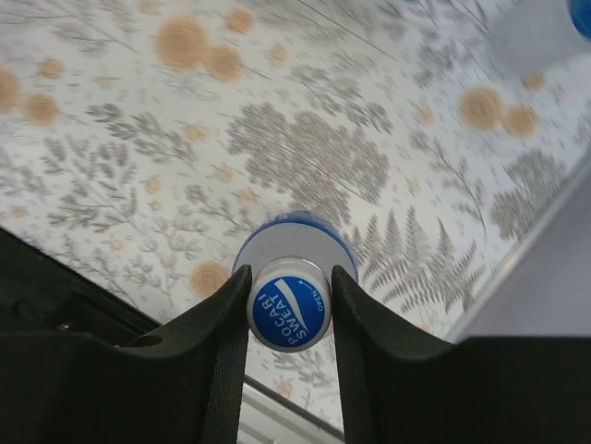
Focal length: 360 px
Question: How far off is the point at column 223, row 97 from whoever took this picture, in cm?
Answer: 32.9 cm

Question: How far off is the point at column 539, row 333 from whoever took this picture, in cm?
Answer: 32.2 cm

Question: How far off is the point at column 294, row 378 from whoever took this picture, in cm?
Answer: 37.4 cm

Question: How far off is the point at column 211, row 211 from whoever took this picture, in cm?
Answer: 34.5 cm

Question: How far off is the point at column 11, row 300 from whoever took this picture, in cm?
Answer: 35.3 cm

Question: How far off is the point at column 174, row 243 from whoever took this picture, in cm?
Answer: 34.9 cm

